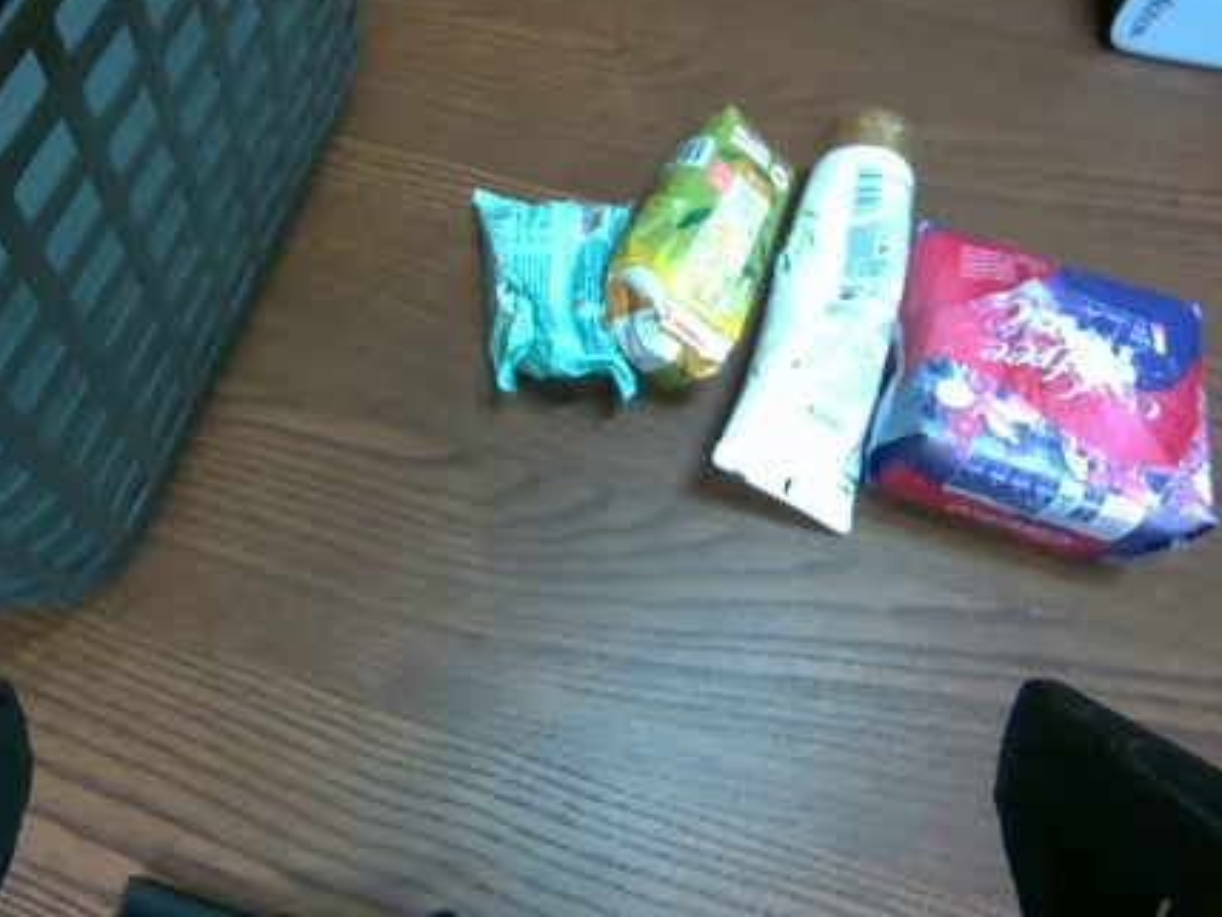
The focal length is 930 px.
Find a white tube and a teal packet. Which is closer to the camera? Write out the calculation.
White tube: at (789, 447), depth ≈ 40.6 cm
Teal packet: at (555, 241), depth ≈ 45.4 cm
Comparison: 40.6 < 45.4
Answer: white tube
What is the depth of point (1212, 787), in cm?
6.8
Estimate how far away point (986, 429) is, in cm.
37.7
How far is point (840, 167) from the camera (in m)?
0.455
